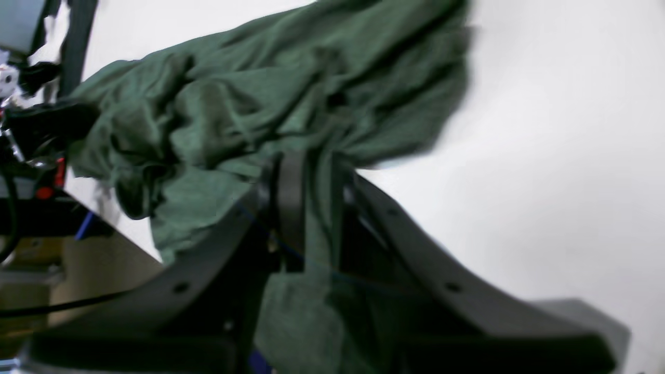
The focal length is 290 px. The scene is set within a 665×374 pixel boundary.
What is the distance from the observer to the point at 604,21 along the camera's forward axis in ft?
0.371

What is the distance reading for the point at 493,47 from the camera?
13.6cm

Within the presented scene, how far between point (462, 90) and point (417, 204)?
62 millimetres

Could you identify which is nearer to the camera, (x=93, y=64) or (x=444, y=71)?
(x=444, y=71)

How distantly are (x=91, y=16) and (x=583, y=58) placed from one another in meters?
0.695

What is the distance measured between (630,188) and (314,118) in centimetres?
14.1

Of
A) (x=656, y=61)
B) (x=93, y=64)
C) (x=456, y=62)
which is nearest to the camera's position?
(x=656, y=61)

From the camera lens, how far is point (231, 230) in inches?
3.05

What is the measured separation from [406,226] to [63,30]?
0.856m

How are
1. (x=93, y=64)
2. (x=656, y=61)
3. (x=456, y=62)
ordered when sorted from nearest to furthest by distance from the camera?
1. (x=656, y=61)
2. (x=456, y=62)
3. (x=93, y=64)

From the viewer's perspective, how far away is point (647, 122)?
0.345 feet

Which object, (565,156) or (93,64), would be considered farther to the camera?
(93,64)

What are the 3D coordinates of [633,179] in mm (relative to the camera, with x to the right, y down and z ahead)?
(115, -3, 107)

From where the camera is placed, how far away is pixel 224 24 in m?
0.263

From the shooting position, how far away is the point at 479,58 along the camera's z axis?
0.139 meters

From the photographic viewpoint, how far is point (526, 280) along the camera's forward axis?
0.124 metres

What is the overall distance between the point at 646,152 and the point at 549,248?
0.049 m

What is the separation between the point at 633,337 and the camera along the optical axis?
105 millimetres

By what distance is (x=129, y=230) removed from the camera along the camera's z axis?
0.349 metres

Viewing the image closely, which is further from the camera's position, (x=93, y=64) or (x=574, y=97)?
(x=93, y=64)

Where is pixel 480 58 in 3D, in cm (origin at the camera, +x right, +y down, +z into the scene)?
(7.3, -6.3, 13.9)

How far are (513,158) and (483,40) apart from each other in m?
0.060

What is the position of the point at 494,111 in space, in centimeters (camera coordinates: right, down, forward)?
(7.7, -3.6, 13.4)
